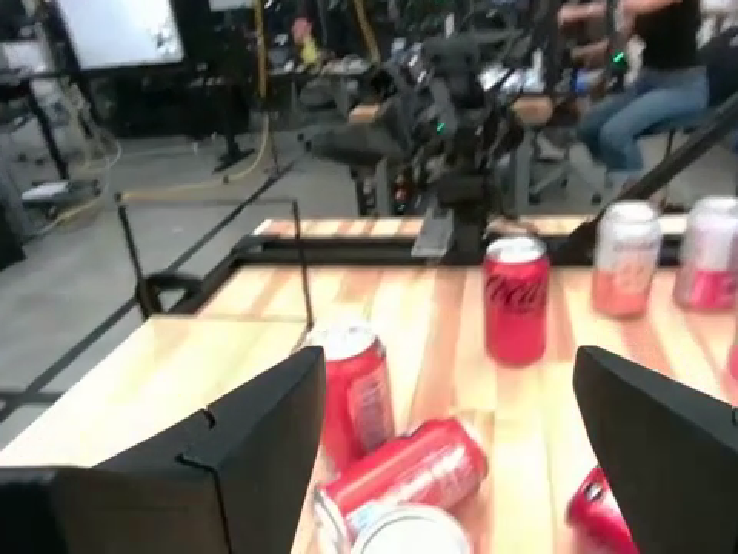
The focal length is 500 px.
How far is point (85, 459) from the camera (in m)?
0.40
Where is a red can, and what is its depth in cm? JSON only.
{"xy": [517, 262], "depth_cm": 47.9}
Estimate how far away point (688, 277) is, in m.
0.61
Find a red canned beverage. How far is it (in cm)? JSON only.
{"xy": [718, 237], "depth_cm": 56.3}
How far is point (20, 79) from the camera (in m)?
3.04
